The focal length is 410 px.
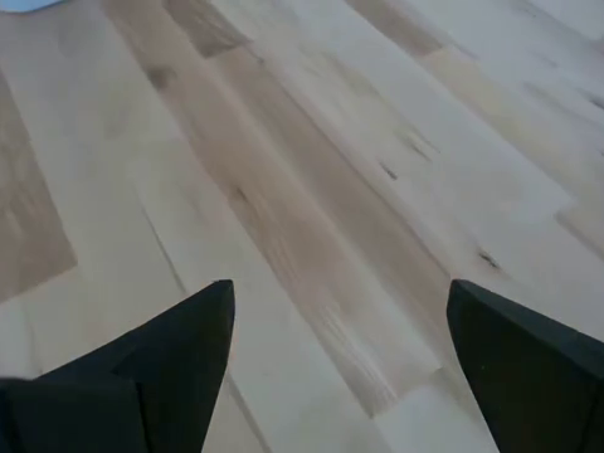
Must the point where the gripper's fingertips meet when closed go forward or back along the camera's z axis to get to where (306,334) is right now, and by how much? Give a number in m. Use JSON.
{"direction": "forward", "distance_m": 0.095}

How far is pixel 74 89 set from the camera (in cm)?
28.9

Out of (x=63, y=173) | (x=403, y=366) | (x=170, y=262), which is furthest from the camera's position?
(x=63, y=173)

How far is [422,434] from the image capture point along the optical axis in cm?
18.1

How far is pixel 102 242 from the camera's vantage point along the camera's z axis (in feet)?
0.751

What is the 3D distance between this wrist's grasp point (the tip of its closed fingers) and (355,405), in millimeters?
102

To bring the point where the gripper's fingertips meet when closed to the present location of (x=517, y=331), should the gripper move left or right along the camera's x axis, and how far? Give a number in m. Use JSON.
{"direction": "right", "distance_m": 0.029}

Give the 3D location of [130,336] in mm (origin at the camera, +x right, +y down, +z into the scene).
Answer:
(-31, 20, 73)

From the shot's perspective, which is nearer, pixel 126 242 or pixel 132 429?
pixel 132 429

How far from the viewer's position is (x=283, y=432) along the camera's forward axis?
0.596 ft

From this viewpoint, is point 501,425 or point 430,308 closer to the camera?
point 501,425

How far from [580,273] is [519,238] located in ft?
0.118

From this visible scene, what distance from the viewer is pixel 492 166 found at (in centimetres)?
25.6

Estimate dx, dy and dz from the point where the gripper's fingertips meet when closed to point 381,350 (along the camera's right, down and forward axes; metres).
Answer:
(0.028, 0.042, 0.091)

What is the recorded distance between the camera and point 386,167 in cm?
25.6

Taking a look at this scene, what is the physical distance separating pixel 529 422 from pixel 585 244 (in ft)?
0.653

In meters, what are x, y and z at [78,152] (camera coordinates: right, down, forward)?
(-0.144, -0.047, 0.262)

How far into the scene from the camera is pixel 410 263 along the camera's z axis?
0.732 ft

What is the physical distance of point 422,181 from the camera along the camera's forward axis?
250mm

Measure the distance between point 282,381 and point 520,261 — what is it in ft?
0.475

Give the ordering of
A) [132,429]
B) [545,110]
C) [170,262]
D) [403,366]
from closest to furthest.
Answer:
[132,429]
[403,366]
[170,262]
[545,110]

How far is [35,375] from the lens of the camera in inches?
7.62

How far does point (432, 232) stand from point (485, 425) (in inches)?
3.98

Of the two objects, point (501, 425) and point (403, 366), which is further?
point (403, 366)

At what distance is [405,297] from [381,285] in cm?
1.4

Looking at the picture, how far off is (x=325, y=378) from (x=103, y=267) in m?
0.133

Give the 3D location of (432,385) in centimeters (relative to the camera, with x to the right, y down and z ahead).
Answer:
(6.2, 7.6, 19.1)
